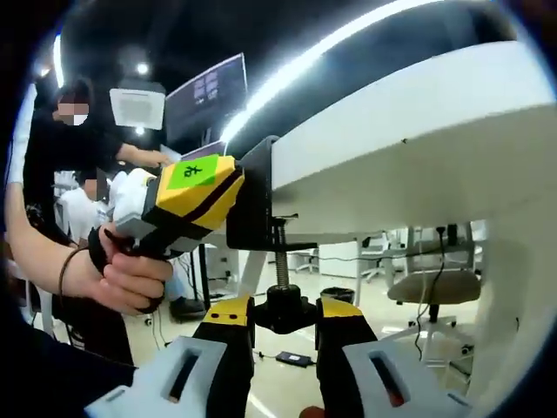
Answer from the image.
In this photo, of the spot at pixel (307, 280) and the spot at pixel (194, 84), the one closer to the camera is the spot at pixel (194, 84).
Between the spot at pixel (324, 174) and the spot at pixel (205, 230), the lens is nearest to the spot at pixel (324, 174).
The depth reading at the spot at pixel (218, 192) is 9.2 cm.
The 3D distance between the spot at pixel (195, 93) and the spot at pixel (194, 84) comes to 7.1 cm.
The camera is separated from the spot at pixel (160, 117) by 210.4 cm.
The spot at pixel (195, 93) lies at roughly 75.9 cm from the camera.
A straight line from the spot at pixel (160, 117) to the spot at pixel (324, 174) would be 318.1 cm long.
